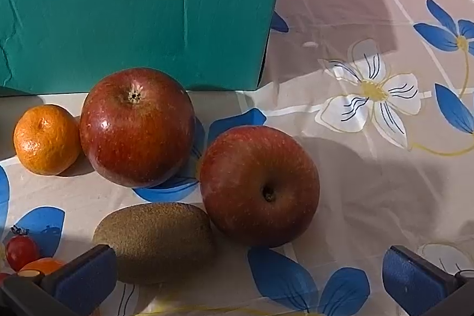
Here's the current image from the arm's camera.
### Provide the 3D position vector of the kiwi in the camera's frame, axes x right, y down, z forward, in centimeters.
(-4.6, 4.6, 19.9)

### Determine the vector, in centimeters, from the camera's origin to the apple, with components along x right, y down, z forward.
(0.6, 1.7, 20.4)

